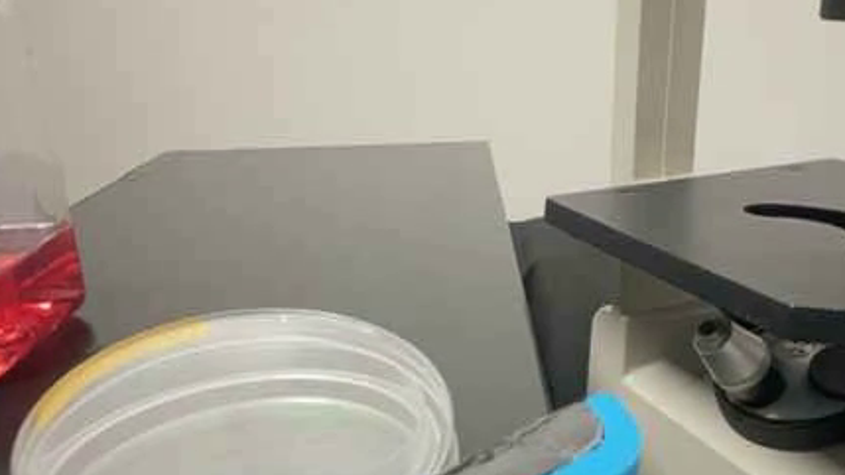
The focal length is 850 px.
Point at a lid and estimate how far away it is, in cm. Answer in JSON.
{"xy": [205, 440], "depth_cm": 23.5}
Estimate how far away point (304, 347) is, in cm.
25.2
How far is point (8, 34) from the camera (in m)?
0.285
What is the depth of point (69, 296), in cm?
32.3
